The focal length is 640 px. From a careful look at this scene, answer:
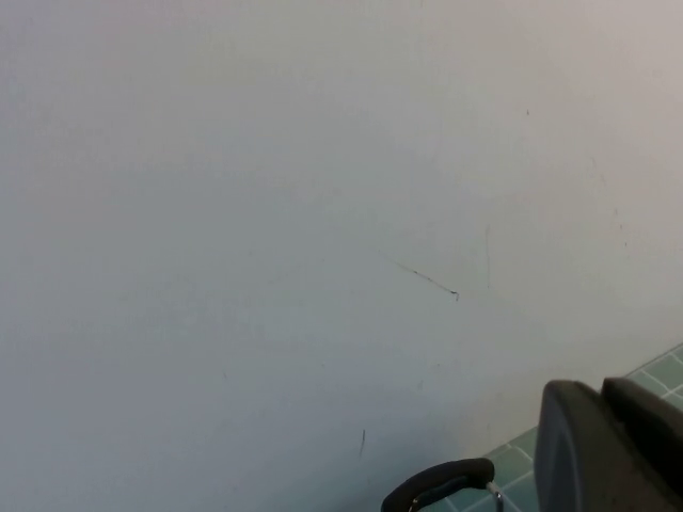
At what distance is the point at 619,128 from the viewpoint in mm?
597

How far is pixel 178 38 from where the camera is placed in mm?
390

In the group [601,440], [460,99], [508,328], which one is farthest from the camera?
[508,328]

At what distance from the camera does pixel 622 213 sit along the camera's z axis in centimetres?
64.1

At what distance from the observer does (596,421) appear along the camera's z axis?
9.2 cm

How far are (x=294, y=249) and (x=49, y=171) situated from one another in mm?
176

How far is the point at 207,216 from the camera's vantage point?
0.443 metres

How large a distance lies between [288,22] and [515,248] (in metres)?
0.294

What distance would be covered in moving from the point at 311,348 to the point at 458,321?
0.148 metres

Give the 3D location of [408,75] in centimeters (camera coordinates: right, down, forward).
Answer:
(5.2, -13.9, 47.4)

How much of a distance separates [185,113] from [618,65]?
387mm

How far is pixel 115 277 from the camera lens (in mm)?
426

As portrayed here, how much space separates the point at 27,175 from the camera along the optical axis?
1.235ft

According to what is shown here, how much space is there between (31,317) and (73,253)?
4.8cm

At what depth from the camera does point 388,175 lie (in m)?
0.501

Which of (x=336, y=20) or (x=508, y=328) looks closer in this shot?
(x=336, y=20)

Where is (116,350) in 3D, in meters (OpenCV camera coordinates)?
(-0.151, 0.059, 0.444)

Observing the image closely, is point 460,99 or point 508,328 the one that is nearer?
point 460,99

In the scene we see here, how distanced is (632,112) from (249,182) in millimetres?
374

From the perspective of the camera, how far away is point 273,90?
0.431m

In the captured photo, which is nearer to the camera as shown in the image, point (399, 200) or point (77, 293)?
point (77, 293)

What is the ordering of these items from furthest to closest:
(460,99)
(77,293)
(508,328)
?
1. (508,328)
2. (460,99)
3. (77,293)

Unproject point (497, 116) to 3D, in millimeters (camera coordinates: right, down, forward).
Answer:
(131, -121, 528)
